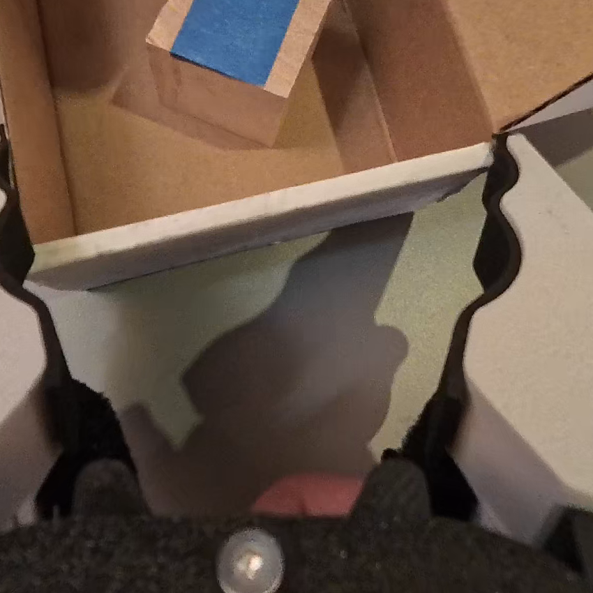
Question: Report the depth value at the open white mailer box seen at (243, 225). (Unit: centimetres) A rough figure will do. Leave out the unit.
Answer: 12

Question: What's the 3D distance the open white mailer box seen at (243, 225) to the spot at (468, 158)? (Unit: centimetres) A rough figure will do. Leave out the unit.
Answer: 5

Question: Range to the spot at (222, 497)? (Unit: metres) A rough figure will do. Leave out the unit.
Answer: 0.16

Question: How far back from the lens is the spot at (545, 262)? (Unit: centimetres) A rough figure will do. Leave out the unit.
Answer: 9

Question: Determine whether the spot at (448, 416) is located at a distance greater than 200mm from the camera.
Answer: No

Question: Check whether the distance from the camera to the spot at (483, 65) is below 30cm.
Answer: Yes

